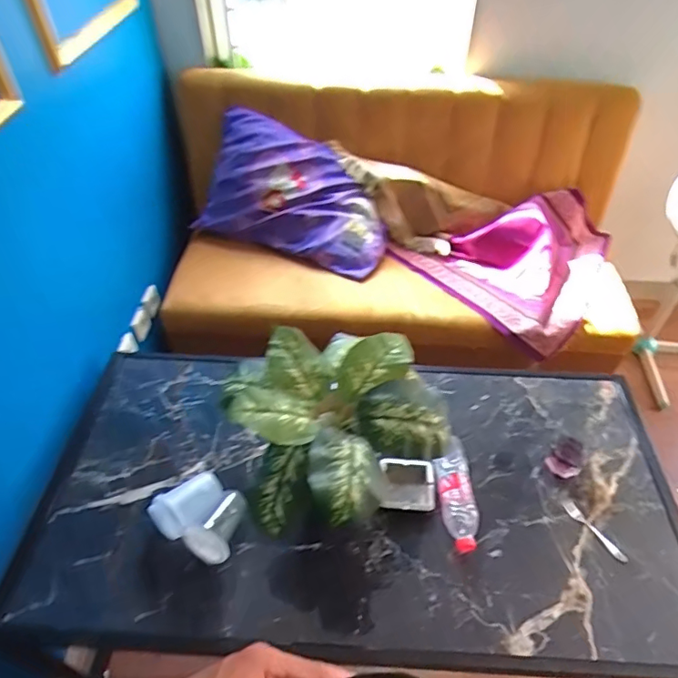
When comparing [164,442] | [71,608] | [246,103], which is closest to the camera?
[71,608]

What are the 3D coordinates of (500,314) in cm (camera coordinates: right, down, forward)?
(47.2, -7.2, 150.0)

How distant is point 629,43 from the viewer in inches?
63.29

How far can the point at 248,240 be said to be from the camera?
1.668m

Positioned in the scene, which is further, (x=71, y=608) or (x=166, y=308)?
(x=166, y=308)

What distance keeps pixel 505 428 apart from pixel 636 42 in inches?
53.16

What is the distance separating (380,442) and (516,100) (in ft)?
4.063

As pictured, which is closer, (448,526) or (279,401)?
(279,401)

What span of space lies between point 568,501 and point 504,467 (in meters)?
0.134

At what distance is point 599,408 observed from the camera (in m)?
1.158

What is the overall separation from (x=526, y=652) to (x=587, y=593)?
0.513 feet

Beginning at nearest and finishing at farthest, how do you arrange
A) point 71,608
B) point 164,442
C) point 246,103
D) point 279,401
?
point 279,401 → point 71,608 → point 164,442 → point 246,103

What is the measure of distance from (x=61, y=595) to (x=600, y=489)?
1.030 m

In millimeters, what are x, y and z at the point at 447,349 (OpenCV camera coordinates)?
(315, 29, 1497)

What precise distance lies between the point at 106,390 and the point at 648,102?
1979 mm

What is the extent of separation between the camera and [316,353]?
0.873 metres

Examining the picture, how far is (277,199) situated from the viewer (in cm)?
161.4

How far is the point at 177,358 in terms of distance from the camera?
50.56 inches

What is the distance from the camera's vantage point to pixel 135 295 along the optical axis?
164.1 centimetres

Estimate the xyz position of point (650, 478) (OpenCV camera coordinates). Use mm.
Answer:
(640, 286, 1053)

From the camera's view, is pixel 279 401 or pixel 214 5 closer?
pixel 279 401

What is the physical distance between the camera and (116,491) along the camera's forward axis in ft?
3.399

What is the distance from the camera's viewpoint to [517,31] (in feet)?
4.932
